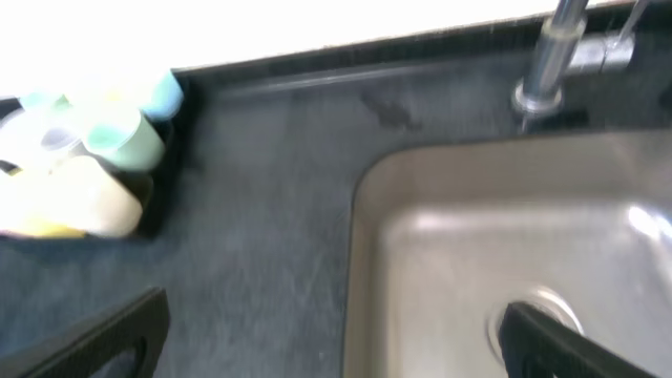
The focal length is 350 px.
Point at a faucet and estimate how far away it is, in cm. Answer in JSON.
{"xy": [568, 56], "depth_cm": 32.7}
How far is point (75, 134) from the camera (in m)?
0.42
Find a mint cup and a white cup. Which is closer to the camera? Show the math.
Mint cup: pixel (122, 140), depth ≈ 40.2 cm
White cup: pixel (89, 205), depth ≈ 36.1 cm
Comparison: 36.1 < 40.2
Answer: white cup
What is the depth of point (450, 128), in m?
0.40
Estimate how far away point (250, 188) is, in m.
0.43
